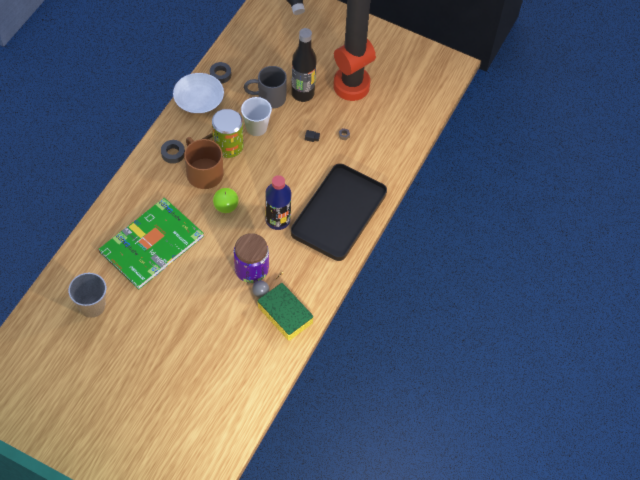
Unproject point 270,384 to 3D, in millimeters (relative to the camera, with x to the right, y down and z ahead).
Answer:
(-109, 319, 2551)

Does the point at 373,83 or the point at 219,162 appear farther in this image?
the point at 373,83

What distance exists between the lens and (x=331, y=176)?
2.835 meters

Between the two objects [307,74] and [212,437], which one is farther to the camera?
[307,74]

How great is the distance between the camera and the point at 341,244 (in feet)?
8.981

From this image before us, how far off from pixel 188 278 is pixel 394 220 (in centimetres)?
113.4

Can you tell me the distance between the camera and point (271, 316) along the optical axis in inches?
102.40

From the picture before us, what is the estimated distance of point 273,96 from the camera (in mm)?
2894

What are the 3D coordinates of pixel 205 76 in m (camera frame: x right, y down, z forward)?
(-0.293, -0.418, 2.952)

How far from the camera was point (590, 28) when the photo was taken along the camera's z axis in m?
4.105

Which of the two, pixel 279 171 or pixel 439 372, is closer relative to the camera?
pixel 279 171

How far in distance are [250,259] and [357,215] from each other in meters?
0.327

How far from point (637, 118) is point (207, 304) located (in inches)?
75.54

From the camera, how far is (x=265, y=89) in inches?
113.23

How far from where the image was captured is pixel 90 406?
2508mm

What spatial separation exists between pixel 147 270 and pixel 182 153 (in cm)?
33.3

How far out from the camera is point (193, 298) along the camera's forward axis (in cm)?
265.2

